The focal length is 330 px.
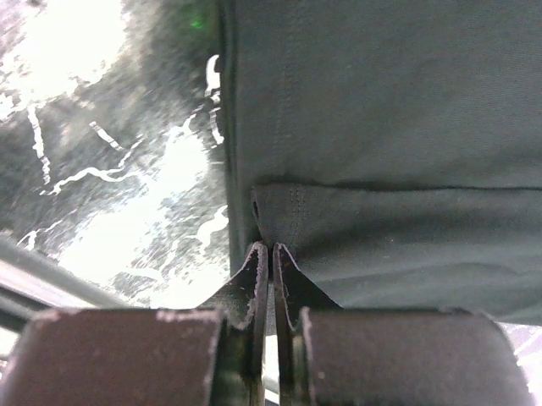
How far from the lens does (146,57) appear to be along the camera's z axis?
0.13 m

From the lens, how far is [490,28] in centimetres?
12.8

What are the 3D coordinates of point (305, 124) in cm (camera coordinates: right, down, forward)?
(1.3, -3.5, 14.3)

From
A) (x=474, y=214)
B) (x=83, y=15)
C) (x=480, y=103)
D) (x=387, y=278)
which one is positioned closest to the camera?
(x=83, y=15)

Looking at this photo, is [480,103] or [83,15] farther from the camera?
[480,103]

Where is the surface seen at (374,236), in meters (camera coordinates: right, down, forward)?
(0.051, 0.015, 0.170)

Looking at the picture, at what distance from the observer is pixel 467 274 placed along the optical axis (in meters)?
0.19

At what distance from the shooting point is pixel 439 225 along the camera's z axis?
0.557 feet

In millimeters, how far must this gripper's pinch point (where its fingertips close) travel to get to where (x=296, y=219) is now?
22

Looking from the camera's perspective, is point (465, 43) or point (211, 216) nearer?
point (465, 43)

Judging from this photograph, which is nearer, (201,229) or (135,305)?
(201,229)

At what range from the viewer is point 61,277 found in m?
0.18

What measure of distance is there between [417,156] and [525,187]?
0.07 m

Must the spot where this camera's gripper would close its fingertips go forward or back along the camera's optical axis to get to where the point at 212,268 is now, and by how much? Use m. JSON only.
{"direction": "forward", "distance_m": 0.042}

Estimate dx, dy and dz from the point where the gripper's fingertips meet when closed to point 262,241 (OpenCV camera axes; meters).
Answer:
(-0.004, -0.002, 0.014)

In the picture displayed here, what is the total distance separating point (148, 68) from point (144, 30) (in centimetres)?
1.3

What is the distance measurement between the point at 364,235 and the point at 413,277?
0.05 metres

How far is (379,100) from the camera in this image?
13.9 centimetres

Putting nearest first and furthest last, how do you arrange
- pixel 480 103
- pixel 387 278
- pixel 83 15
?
1. pixel 83 15
2. pixel 480 103
3. pixel 387 278

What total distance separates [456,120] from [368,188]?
0.05 m

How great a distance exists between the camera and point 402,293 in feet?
0.65

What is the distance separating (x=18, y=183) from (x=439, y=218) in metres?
0.20

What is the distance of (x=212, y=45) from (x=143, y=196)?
0.08 meters

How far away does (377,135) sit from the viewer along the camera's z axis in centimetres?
14.7

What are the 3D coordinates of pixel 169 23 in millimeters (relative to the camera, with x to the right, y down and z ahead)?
(-39, -68, 122)

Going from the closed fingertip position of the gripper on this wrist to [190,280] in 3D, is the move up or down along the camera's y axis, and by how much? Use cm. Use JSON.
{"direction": "down", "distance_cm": 2.4}

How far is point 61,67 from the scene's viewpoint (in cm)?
12.7
